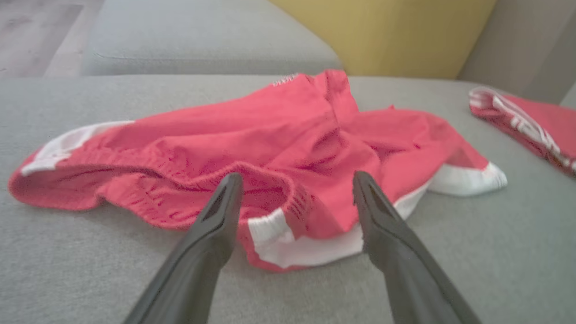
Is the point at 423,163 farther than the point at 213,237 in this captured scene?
Yes

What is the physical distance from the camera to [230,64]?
1.845 ft

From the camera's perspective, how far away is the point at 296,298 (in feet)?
0.543

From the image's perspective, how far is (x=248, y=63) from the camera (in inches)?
22.65

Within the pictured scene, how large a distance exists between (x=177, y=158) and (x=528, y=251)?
285 mm

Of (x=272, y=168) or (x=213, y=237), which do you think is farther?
(x=272, y=168)

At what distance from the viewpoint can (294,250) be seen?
18.1 cm

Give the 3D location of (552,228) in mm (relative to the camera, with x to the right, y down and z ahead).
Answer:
(242, 62, 244)

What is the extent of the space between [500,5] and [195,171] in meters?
0.858

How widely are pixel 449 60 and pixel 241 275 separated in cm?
76.9

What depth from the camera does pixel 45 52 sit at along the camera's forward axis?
3.950ft

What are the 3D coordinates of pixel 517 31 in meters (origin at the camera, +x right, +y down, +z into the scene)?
(0.557, -0.316, 0.642)

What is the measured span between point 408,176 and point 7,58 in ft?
5.230

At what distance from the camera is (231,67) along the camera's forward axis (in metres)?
0.563

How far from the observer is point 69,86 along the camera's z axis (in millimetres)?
317

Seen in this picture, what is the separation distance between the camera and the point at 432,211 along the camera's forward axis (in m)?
0.232

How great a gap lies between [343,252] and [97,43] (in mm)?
584

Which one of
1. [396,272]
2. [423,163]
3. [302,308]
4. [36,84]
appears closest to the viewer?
[396,272]

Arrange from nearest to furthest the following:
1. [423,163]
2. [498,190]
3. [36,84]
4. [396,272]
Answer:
[396,272]
[423,163]
[498,190]
[36,84]

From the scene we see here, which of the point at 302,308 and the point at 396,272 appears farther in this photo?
the point at 302,308

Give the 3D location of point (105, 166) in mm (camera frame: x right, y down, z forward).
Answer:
(-126, 3, 195)

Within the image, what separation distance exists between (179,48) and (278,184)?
468mm

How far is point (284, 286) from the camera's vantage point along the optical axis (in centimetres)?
16.9
